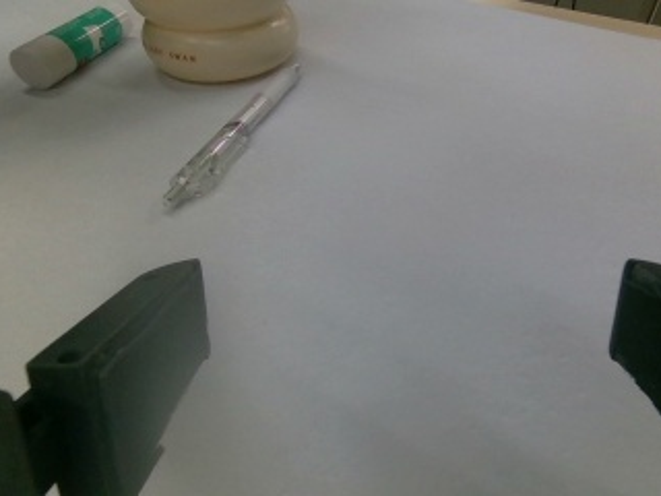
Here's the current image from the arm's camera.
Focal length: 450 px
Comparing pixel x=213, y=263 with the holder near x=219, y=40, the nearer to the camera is pixel x=213, y=263.
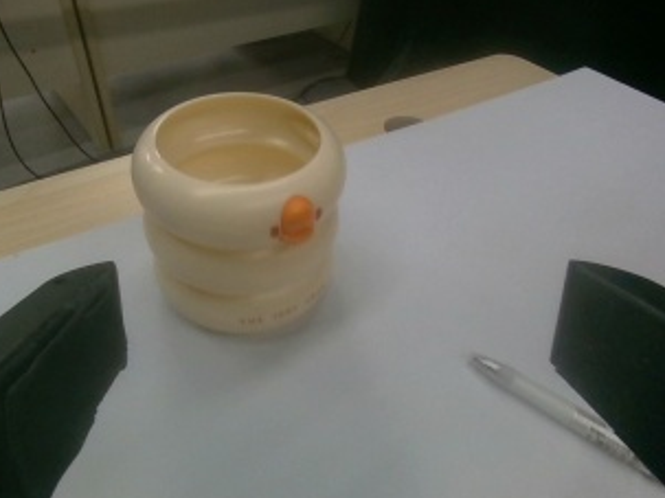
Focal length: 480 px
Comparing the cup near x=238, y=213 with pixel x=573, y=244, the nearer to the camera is the cup near x=238, y=213.
